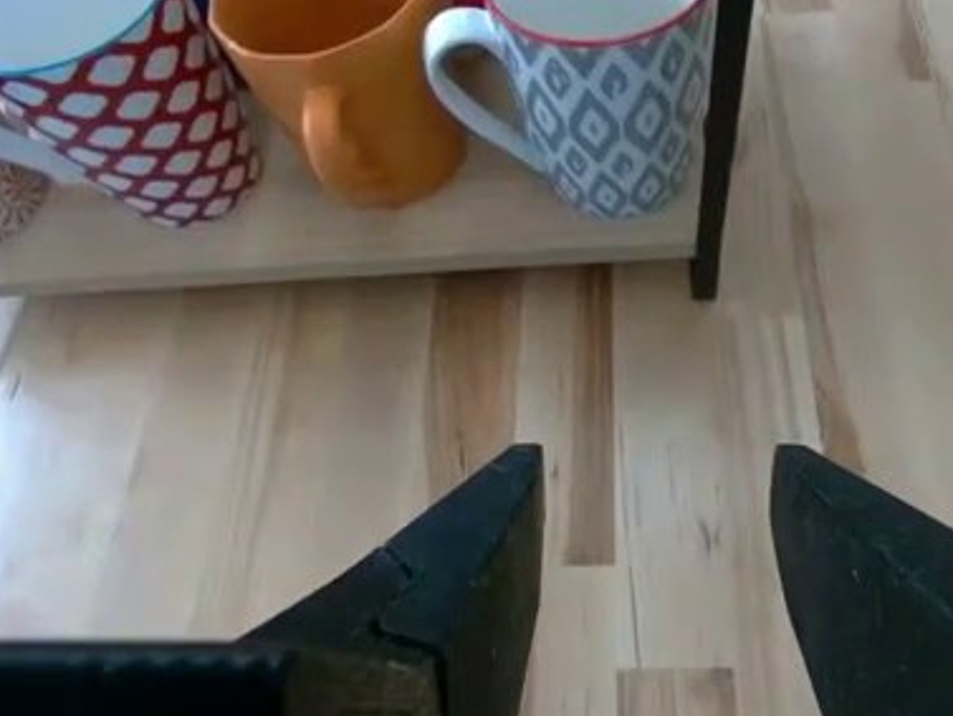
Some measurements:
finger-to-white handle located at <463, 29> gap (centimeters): 23.5
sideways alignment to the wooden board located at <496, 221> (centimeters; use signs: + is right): -5.6
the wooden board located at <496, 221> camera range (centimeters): 37.4
